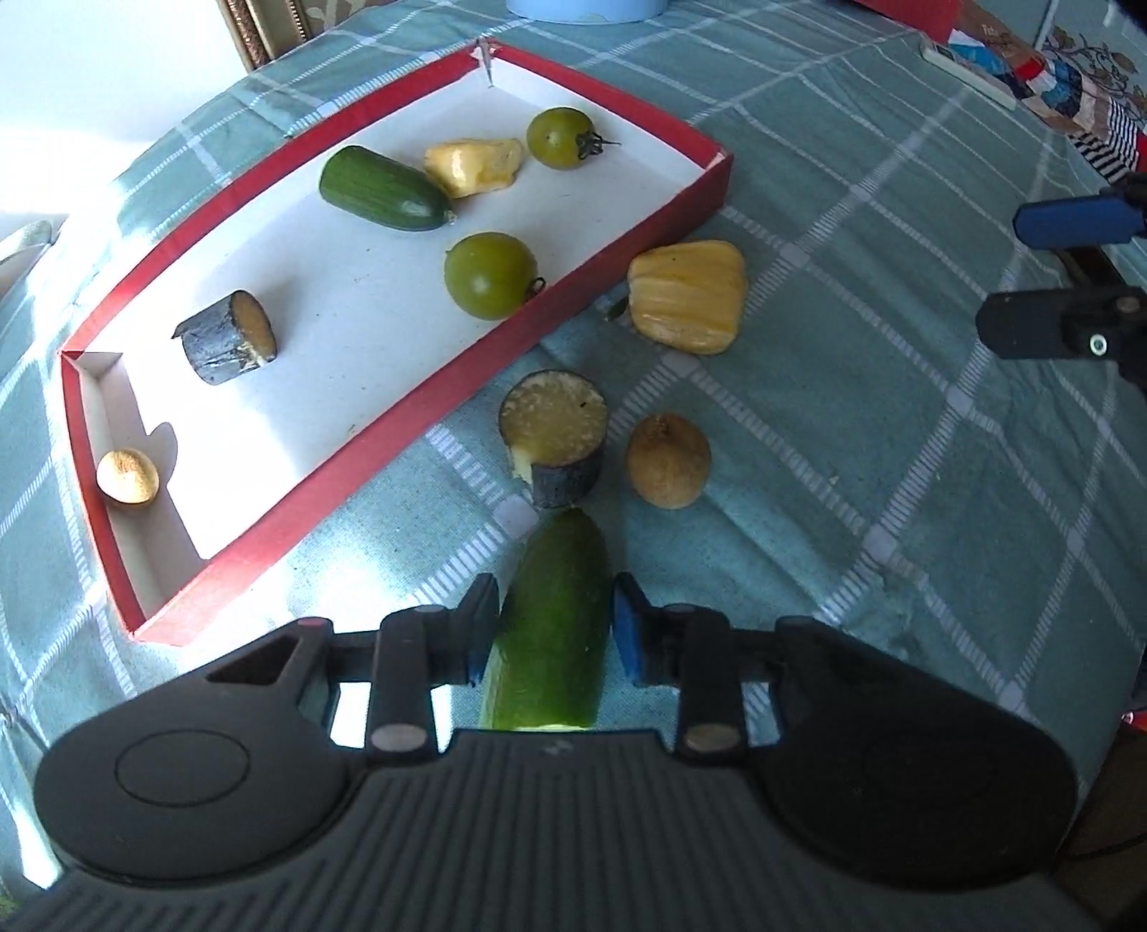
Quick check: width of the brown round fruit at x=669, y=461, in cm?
2.8 cm

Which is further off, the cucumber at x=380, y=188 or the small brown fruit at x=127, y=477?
the cucumber

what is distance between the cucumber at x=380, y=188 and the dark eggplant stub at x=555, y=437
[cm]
15.2 cm

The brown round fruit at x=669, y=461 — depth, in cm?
16.5 cm

